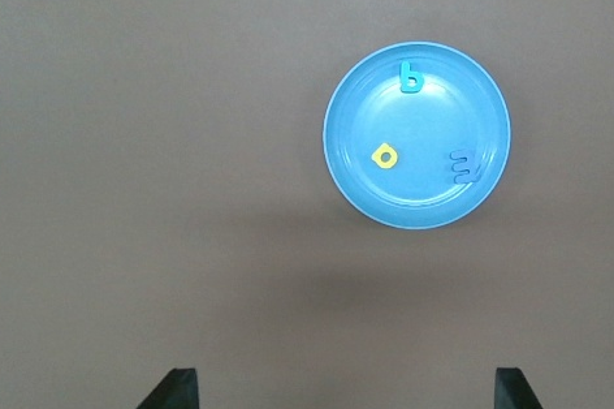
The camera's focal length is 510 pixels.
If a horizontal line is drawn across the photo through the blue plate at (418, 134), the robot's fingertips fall below it.
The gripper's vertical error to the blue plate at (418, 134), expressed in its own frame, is 9 cm up.
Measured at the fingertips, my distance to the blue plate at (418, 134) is 40 cm.
